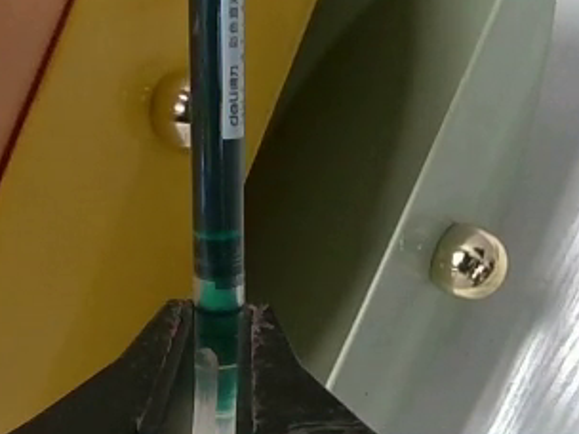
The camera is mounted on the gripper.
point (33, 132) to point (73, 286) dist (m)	0.041
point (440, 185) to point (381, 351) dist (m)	0.050
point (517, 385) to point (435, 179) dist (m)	0.099
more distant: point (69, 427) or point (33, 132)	point (33, 132)
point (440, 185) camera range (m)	0.212
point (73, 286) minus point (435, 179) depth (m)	-0.028
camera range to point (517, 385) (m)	0.266
